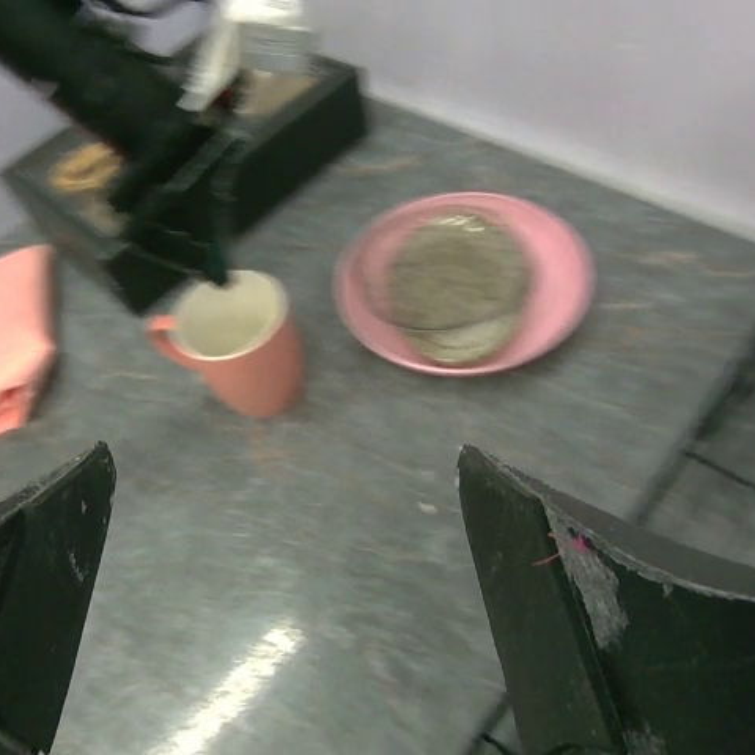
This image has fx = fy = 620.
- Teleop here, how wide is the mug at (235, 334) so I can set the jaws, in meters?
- 0.114 m
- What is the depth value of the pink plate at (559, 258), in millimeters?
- 503 mm
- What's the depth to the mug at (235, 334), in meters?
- 0.501 m
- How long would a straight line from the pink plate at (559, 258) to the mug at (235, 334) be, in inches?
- 10.7 in
